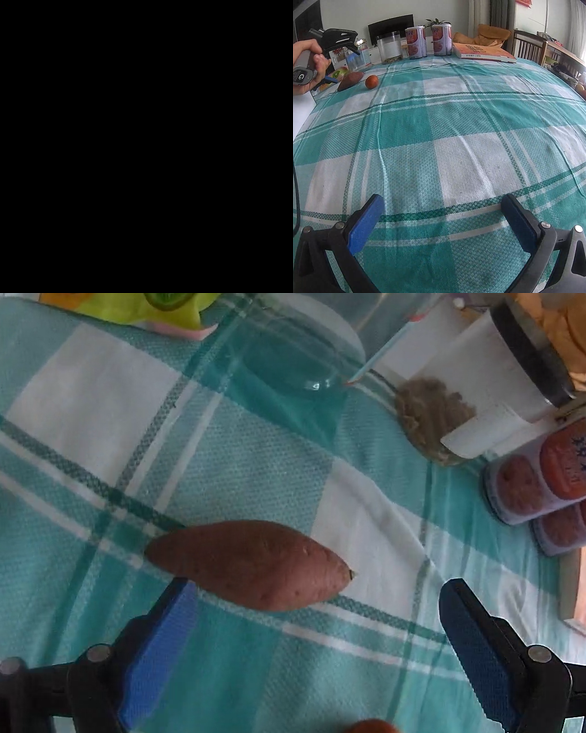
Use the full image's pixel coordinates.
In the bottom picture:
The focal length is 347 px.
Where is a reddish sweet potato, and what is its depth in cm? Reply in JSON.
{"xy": [248, 564], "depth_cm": 12.7}
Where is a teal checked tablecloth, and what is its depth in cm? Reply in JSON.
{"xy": [107, 430], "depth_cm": 14.5}
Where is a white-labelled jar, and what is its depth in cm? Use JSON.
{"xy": [500, 385], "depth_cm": 18.6}
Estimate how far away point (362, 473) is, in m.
0.210
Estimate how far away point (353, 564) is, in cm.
18.5
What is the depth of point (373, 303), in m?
0.157
